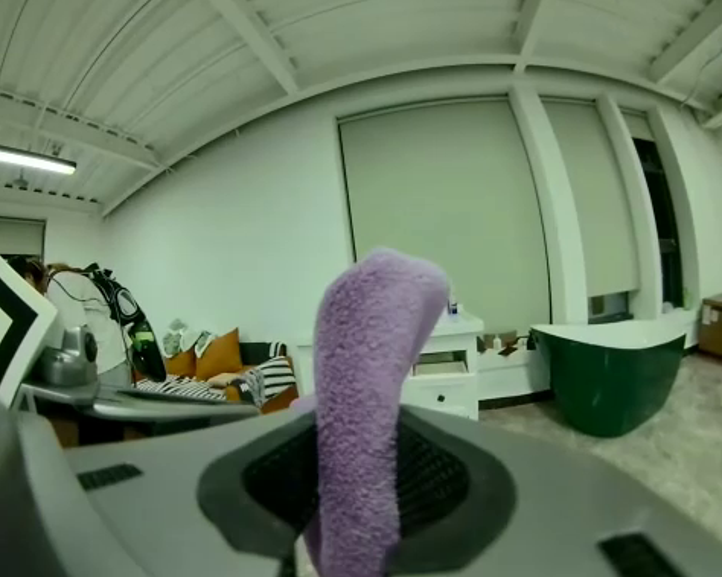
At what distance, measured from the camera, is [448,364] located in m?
1.11

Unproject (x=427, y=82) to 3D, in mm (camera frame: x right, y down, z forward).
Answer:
(536, -1685, 1470)

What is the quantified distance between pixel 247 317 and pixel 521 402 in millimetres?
2284

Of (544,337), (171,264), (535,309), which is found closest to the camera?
(544,337)

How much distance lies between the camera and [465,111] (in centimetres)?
157.1

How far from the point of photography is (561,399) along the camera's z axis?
1.09 meters

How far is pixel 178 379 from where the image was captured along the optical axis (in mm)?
1691

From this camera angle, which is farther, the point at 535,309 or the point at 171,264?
the point at 171,264

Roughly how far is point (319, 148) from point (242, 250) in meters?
1.06

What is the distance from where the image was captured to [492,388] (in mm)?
1456

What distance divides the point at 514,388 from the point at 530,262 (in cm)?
97.2

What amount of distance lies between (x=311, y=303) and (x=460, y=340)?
1.09m

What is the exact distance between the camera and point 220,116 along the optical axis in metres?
1.68

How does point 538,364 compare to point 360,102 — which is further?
point 360,102

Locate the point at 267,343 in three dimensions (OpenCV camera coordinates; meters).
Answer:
(-0.762, 0.446, 1.773)

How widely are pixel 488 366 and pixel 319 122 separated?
2.32 metres

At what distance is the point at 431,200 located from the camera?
5.507 feet

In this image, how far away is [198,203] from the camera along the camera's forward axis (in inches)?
76.93

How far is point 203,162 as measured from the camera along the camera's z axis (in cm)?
194.4

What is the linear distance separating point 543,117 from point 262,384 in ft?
9.42

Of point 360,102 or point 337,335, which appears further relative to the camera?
point 360,102

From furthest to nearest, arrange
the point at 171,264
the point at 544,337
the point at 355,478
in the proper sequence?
the point at 171,264
the point at 544,337
the point at 355,478

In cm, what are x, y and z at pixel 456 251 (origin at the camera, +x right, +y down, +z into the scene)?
(72.4, -27.9, 166.3)
